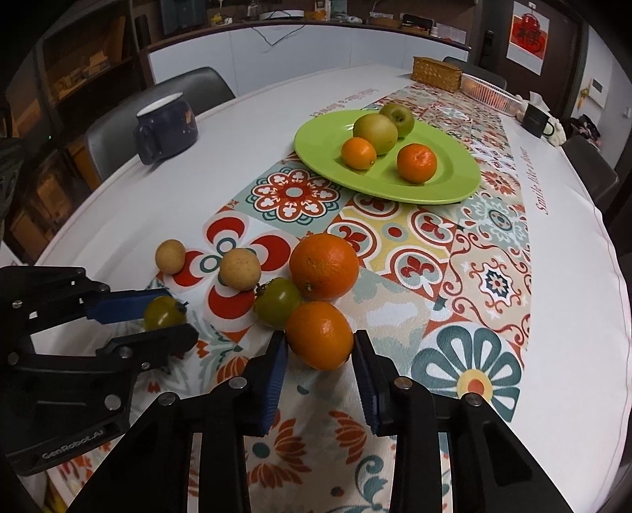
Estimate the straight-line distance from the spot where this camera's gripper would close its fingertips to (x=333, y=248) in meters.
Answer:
0.050

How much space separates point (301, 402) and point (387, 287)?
0.307 ft

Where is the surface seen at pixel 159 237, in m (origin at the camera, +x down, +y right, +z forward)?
(-0.032, -0.152, 0.194)

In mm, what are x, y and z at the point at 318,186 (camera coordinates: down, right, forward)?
(-83, -1, 225)

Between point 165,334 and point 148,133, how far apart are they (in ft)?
0.960

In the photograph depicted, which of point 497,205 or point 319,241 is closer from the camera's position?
point 319,241

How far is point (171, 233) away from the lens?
0.196 meters

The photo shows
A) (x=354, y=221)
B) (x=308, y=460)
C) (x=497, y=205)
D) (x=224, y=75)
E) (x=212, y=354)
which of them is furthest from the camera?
(x=224, y=75)

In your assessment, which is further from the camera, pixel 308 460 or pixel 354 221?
pixel 354 221

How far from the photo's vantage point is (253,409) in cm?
6.9

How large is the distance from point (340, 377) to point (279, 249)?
0.336ft

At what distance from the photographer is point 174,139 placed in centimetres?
26.1

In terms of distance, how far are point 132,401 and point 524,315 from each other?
0.305 meters

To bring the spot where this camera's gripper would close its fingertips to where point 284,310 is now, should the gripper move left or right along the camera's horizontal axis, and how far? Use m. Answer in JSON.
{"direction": "left", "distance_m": 0.020}

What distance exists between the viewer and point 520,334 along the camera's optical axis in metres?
0.137

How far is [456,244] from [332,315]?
0.464 ft

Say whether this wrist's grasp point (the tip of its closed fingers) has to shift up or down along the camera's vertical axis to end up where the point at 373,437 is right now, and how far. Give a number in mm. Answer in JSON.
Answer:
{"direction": "down", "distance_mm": 56}

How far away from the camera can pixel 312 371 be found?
0.436ft

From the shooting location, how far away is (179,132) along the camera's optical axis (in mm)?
260

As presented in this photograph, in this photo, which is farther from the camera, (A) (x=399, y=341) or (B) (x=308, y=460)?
(A) (x=399, y=341)

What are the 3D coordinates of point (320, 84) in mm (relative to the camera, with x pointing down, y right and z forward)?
(-473, 2, 481)

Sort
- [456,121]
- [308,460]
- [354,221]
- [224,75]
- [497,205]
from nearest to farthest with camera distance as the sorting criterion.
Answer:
[308,460]
[354,221]
[497,205]
[456,121]
[224,75]

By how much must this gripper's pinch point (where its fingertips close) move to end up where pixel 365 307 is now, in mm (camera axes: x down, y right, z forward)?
(-13, 29, 26)

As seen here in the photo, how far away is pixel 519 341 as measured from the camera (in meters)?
0.134

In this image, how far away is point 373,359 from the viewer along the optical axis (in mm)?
92

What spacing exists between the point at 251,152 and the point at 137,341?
0.259m

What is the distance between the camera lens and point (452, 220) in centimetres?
20.1
